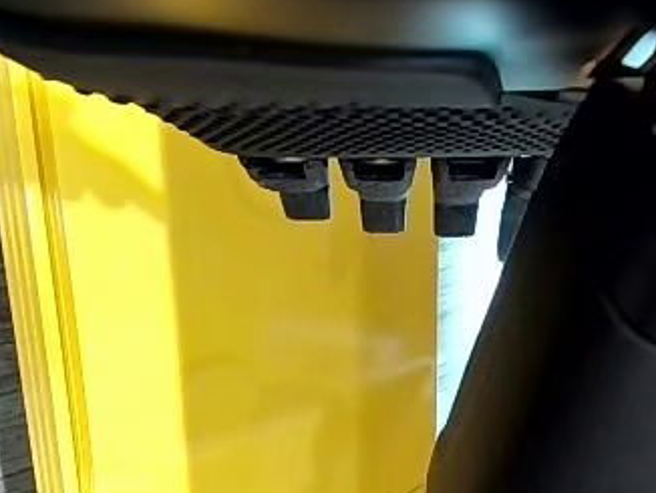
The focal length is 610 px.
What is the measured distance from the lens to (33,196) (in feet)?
1.34

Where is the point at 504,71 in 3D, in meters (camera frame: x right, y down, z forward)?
(0.018, -0.018, 0.061)

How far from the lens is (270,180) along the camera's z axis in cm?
13.1

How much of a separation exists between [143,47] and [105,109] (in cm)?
41.2

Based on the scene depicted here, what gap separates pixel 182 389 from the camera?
1.692 feet

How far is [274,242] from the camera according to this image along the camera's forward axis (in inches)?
22.73

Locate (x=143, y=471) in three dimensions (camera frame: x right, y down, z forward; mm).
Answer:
(-138, 174, 492)

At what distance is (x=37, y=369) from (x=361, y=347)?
0.33 m

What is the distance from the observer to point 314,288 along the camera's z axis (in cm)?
61.9

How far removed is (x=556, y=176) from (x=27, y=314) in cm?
43.7

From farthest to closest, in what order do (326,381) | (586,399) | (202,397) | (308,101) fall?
(326,381)
(202,397)
(308,101)
(586,399)

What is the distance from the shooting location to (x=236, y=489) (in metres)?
0.57

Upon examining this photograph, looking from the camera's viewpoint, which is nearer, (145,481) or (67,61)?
(67,61)

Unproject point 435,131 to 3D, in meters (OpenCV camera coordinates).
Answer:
(0.015, -0.016, 0.086)

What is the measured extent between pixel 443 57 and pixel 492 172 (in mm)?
76

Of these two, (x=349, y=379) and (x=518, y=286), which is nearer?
(x=518, y=286)

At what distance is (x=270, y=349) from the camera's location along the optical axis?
585 mm

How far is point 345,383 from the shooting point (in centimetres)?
66.2

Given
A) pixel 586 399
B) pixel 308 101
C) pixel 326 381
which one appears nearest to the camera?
pixel 586 399

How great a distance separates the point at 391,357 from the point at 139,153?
0.38m

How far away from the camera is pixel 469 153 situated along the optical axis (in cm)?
9.8

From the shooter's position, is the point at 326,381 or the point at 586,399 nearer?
the point at 586,399

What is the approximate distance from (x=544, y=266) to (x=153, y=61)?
1.68 inches
